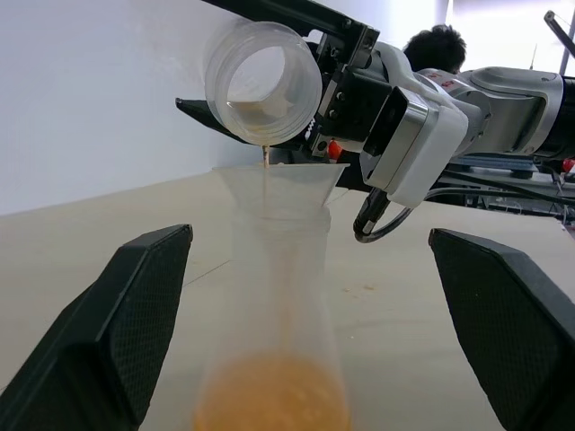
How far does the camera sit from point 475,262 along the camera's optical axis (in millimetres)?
80

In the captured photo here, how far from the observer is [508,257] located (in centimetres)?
7.3

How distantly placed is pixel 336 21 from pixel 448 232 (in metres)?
0.12

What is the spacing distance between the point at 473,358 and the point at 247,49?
0.14 metres

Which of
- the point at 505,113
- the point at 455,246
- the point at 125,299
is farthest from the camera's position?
the point at 505,113

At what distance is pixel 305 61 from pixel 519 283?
0.12m

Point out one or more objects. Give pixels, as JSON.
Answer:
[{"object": "translucent whitish bottle", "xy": [274, 295]}, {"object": "funnel", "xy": [278, 184]}]

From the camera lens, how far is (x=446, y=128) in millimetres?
141

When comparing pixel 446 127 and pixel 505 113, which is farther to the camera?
pixel 505 113

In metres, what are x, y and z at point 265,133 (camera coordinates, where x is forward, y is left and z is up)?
(0.171, 0.011, 0.040)

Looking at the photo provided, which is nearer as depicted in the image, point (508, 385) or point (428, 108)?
point (508, 385)

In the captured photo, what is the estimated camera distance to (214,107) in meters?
0.17

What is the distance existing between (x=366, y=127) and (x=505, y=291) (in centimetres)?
12.2

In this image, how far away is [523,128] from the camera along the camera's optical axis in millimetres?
245

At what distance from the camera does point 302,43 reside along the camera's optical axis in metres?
0.15

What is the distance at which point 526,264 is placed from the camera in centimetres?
7.2

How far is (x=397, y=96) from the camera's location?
15.6 centimetres

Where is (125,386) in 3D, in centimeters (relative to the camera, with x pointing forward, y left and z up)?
(6.2, 2.9, -3.0)
